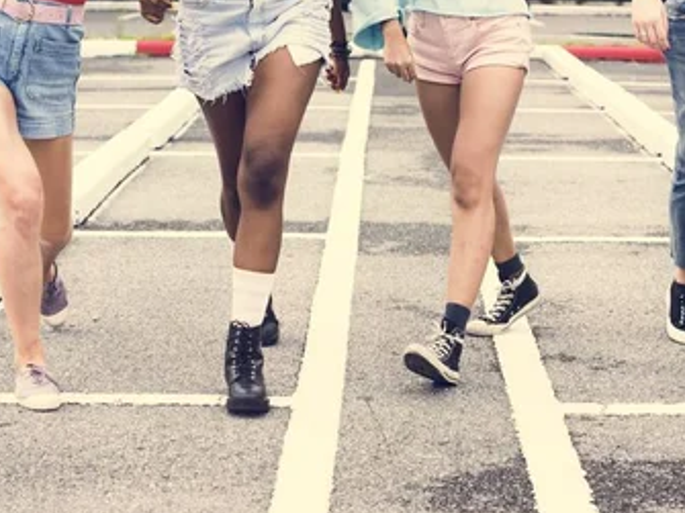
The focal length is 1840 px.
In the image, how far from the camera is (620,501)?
4.49m

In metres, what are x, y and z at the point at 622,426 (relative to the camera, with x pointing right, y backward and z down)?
(0.79, -5.18, 0.48)

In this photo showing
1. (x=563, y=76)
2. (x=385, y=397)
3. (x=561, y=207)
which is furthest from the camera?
(x=563, y=76)

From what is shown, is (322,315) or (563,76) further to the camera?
(563,76)

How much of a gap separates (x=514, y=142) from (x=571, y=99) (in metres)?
2.78

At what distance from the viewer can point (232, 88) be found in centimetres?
542

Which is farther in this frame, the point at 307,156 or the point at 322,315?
the point at 307,156

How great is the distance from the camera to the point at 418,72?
5.84m

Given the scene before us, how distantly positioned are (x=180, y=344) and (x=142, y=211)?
8.98 feet

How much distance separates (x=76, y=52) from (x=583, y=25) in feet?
58.0

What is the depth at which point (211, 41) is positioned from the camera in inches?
212

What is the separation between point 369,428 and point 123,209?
4.01 meters

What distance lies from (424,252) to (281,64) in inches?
104

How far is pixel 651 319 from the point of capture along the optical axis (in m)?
6.57

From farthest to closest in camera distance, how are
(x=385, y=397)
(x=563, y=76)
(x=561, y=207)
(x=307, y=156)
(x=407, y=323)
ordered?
(x=563, y=76) > (x=307, y=156) > (x=561, y=207) > (x=407, y=323) > (x=385, y=397)

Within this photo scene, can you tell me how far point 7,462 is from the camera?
4.83 meters

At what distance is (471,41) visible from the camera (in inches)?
224

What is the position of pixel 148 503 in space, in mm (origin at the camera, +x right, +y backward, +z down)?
(-473, -4483, 602)

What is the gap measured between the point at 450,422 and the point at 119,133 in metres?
6.18

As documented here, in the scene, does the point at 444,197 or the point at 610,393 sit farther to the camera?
the point at 444,197

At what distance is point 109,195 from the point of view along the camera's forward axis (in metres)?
9.31

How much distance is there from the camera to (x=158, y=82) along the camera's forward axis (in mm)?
15497

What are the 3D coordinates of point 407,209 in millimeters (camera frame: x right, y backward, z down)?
(319, -8960, -229)
